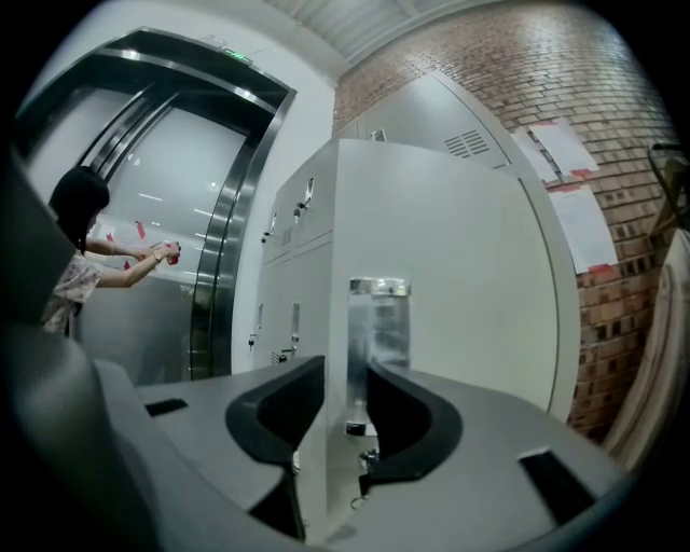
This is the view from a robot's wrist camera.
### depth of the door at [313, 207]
approximately 493 millimeters

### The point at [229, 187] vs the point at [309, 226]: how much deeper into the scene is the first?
approximately 357 millimeters

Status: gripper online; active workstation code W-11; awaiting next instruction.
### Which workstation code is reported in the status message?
Workstation code W-11

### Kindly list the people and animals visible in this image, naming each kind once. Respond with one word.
Person

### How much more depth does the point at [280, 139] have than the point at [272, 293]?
approximately 370 millimeters

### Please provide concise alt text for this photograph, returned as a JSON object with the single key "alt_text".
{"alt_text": "Fisheye view past a gripper's jaws towards a pale metal cabinet, with a person at the left and a brick wall at the right."}

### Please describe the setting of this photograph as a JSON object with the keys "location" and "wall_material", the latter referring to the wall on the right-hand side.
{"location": "indoors", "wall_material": "brick"}

